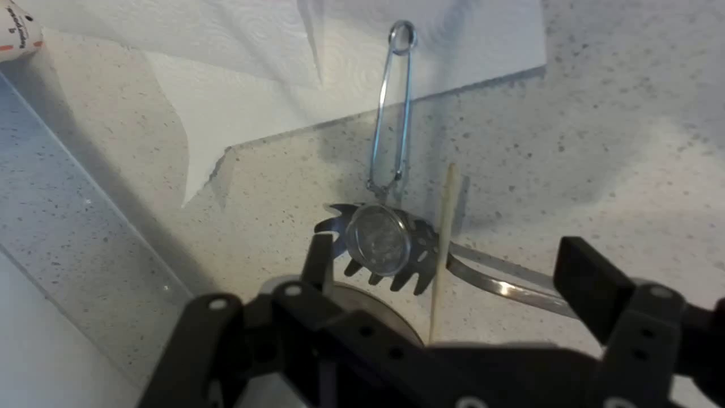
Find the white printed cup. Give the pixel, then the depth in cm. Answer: (16,30), 34 centimeters
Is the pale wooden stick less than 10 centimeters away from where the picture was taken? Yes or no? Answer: No.
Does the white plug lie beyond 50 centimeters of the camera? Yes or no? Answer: I don't see the white plug anywhere in the frame.
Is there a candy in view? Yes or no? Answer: No.
